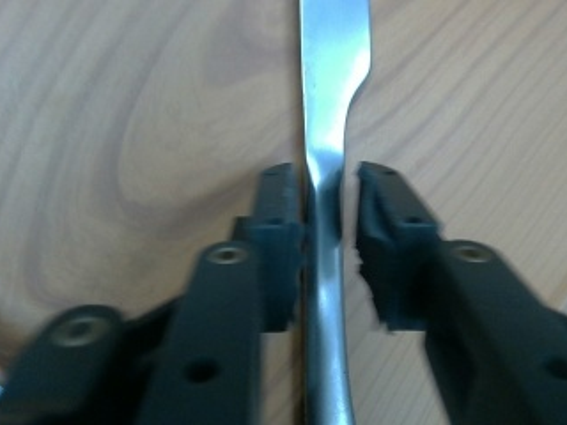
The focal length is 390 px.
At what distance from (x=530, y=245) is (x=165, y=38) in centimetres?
13.4

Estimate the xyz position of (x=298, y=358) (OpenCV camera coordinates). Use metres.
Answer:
(0.004, 0.042, 0.110)

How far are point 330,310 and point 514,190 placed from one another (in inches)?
3.11

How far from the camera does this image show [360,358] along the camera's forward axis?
0.394 ft

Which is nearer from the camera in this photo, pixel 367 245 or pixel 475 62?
pixel 367 245

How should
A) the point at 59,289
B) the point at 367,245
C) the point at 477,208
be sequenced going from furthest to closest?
the point at 477,208
the point at 59,289
the point at 367,245

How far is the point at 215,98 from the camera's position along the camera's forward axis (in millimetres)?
107

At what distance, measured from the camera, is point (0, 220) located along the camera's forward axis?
9.9cm

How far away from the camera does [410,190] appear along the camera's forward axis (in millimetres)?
87

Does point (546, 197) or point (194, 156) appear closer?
point (194, 156)

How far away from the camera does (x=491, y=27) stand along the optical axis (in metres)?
0.122

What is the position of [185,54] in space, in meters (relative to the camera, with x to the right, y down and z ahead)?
(-0.027, -0.043, 0.105)

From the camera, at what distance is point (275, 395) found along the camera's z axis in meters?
0.114

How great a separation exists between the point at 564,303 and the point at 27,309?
169 mm

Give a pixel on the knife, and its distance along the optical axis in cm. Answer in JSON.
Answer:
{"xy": [332, 80], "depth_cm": 10.2}

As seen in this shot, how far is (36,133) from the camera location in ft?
0.326

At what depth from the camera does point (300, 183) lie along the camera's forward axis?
10.4 cm

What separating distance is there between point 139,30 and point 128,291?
0.069m
